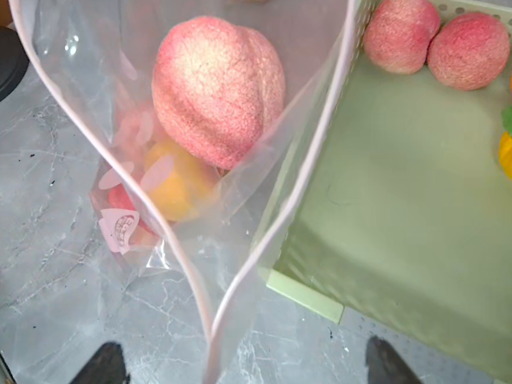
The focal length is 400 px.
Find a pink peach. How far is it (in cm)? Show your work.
Position in the image: (216, 88)
Endpoints: (182, 146), (250, 28)
Apparent size = sqrt((250 - 182)**2 + (146 - 28)**2) = 136 px
True size ~ 5.6 cm
Depth = focal length * true size / apparent size = 400 * 5.6 / 136 = 16.5 cm
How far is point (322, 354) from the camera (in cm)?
29.7
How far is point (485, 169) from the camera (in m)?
0.332
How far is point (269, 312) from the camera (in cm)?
31.6
